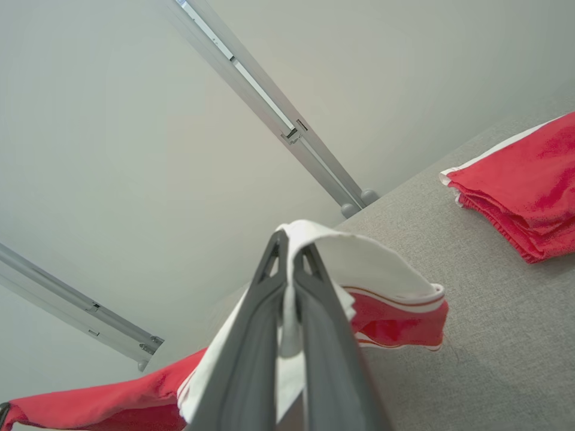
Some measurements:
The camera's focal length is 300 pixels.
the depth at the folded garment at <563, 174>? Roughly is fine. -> About 25 centimeters
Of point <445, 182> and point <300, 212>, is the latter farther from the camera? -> Yes
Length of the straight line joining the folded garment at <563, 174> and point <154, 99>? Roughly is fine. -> About 75 centimeters
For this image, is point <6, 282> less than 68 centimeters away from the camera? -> No
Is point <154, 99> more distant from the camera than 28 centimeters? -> Yes
